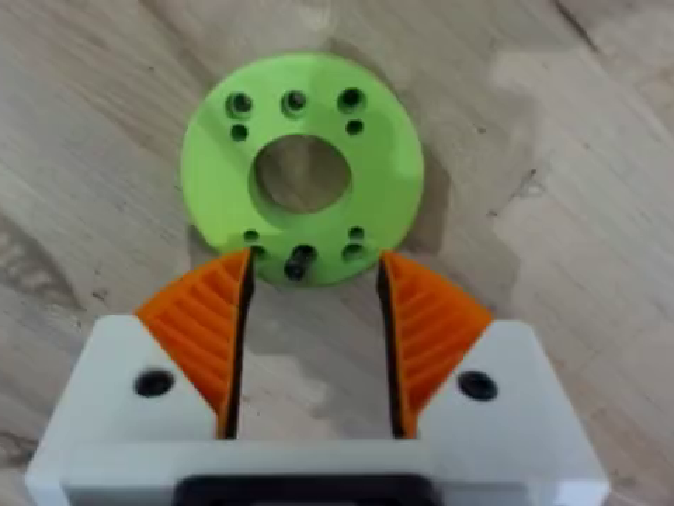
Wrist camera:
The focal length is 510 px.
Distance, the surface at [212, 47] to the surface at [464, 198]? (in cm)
about 11.2 centimetres
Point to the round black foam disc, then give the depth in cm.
not in this picture
